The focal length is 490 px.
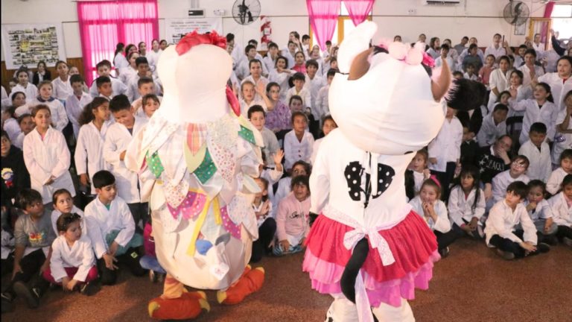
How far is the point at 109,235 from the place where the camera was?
3.21 metres

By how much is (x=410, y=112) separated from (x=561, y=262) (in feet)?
7.37

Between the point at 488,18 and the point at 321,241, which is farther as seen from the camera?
the point at 488,18

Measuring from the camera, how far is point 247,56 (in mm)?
7961

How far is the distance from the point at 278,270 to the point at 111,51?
849 centimetres

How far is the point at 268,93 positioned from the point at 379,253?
3.32 meters

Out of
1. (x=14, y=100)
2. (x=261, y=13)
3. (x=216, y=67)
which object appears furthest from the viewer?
(x=261, y=13)

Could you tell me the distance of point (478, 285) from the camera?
2.99 metres

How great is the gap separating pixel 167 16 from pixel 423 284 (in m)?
9.40

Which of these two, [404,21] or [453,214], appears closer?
[453,214]

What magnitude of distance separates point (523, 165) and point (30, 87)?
5.90 m

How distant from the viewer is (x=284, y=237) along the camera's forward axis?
3434mm

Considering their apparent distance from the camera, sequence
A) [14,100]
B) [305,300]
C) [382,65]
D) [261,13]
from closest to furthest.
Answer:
[382,65], [305,300], [14,100], [261,13]

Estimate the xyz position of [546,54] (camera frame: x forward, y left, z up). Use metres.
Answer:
(9.17, -4.89, 1.99)

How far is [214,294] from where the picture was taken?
2.91m

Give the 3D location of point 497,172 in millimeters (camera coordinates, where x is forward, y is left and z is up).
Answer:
(4293, -1862, -101)

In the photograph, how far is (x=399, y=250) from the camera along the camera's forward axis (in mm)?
1978

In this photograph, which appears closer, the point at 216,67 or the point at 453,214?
the point at 216,67

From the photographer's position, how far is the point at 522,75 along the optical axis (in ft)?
18.3

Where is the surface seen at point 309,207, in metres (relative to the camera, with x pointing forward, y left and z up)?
(3.53, -0.17, -0.34)

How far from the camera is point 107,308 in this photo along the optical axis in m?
2.79

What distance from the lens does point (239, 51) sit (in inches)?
336

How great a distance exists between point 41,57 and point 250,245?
8.45m
